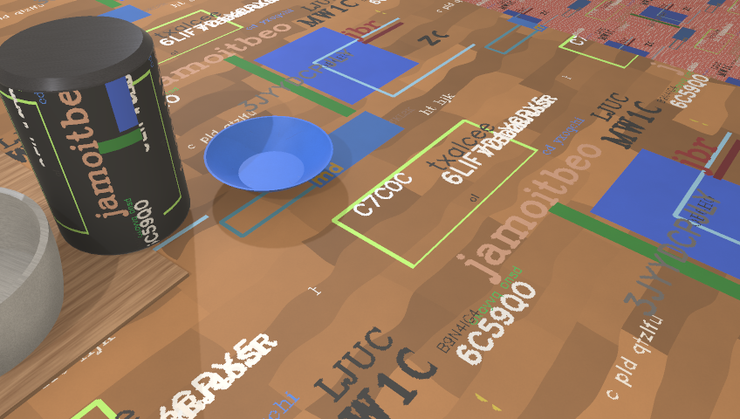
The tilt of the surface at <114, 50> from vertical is 90 degrees.
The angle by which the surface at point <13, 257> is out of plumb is 90 degrees.
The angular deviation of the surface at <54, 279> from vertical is 6 degrees.
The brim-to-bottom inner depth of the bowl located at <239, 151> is 16 mm.
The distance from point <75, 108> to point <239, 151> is 138 mm.
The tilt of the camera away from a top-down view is 49 degrees.
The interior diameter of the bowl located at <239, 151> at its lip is 78 mm.
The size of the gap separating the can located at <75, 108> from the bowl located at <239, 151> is 14 mm.
